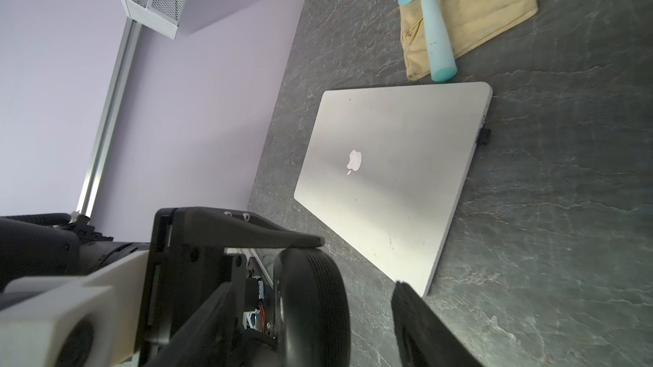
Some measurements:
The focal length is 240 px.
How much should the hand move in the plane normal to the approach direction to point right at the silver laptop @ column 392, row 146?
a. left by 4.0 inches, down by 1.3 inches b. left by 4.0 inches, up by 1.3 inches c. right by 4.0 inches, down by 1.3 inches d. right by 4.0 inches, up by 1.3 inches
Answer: c
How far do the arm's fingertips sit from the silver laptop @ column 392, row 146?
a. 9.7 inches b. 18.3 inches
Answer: a
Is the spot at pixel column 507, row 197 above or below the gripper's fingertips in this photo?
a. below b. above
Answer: b
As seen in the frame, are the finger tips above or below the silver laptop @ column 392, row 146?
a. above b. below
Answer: b
